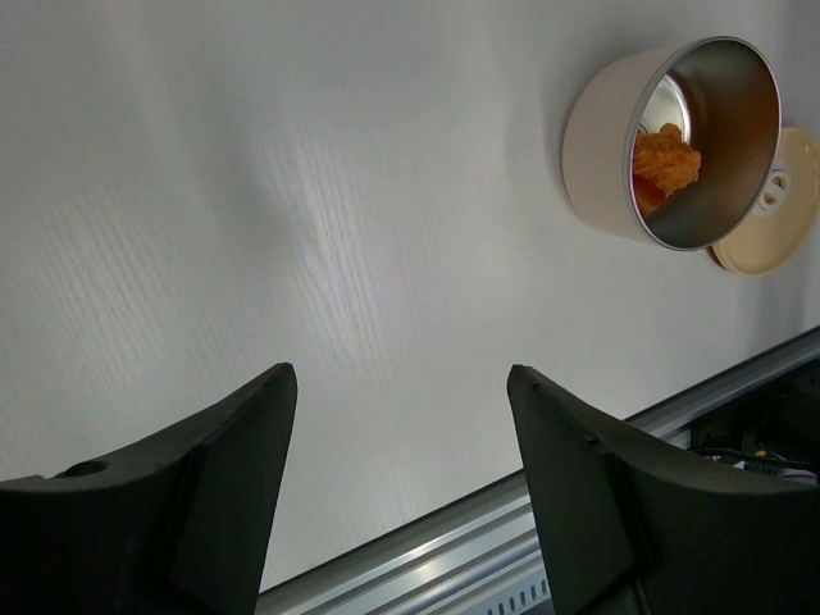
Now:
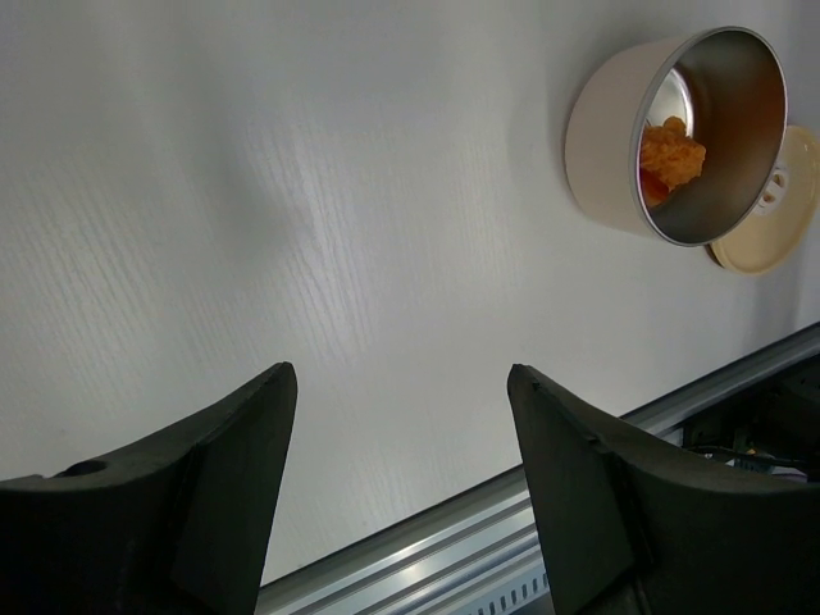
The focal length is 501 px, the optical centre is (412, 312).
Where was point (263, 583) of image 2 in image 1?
[270, 583]
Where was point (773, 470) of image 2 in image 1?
[784, 472]
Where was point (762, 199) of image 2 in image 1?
[764, 201]
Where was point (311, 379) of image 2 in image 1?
[318, 387]
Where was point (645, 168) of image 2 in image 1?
[641, 174]
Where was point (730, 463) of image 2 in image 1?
[739, 465]
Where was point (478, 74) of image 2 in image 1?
[474, 88]
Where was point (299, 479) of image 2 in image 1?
[308, 482]
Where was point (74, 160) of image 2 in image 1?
[91, 182]
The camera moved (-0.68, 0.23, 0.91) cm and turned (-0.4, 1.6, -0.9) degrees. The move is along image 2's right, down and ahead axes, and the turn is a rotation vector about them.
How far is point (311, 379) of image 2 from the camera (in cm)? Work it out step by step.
Match in image 1: (318, 387)
Lens distortion: small
Corrected for the turn = (318, 387) rotated by (0.4, -1.6, 0.9) degrees = (302, 382)
Parallax in x = 302 - 311 = -9 px, too small to triangulate
Depth: about 29.3 cm
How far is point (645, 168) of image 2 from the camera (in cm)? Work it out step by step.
Match in image 1: (641, 174)
Lens distortion: small
Corrected for the turn = (641, 174) rotated by (0.4, -1.6, 0.9) degrees = (627, 175)
Parallax in x = 627 - 645 = -18 px
Pixels from centre = 627 - 412 = 215 px
Depth = (focal length * move right - pixels from centre * move ahead) / parallax = (501 * (-0.68) - 215 * 0.91) / (-18) = (-340.68 - 195.65) / (-18) = -536.33 / (-18) = 29.8 cm
